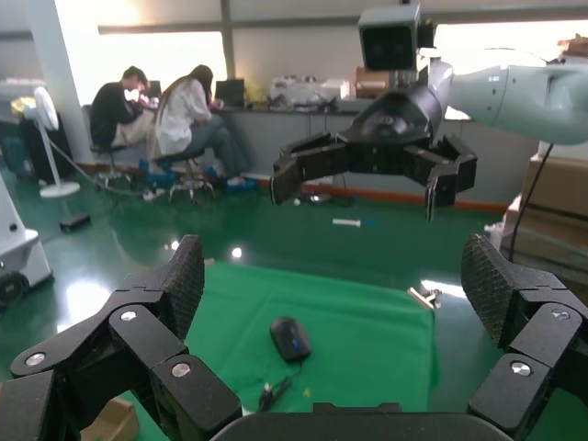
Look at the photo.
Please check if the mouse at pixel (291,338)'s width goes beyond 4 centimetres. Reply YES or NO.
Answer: YES
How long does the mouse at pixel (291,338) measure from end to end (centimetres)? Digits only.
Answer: 9.0
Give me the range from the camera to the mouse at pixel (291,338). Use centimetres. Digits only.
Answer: 70.9
